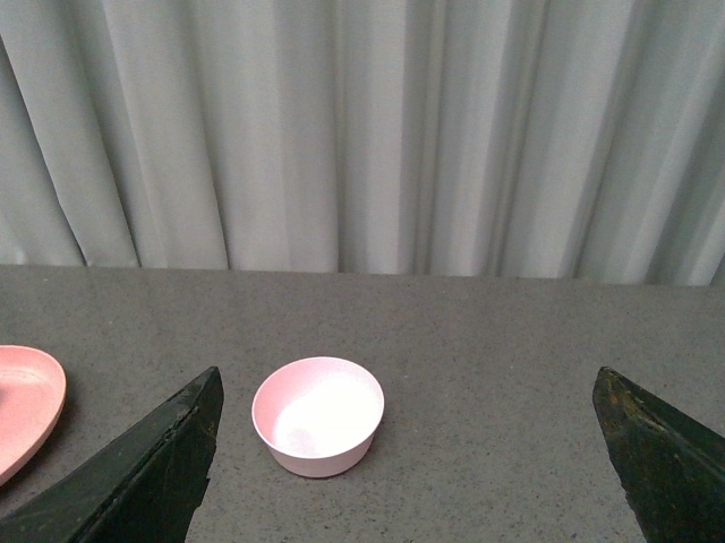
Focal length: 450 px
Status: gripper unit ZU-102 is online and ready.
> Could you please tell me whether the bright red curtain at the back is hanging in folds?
The curtain does hang in folds, but it is grey rather than bright red.
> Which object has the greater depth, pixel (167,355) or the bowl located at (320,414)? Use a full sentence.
Of pixel (167,355) and the bowl located at (320,414), the more remote from the camera is pixel (167,355).
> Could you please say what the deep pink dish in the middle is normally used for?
It is a bowl, normally used for holding or serving food.
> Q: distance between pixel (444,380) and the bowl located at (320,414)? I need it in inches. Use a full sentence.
distance from pixel (444,380) to the bowl located at (320,414) is roughly 5.8 inches
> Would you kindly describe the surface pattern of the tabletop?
The tabletop has a fine speckled pattern.
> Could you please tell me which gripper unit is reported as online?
Unit ZU-102
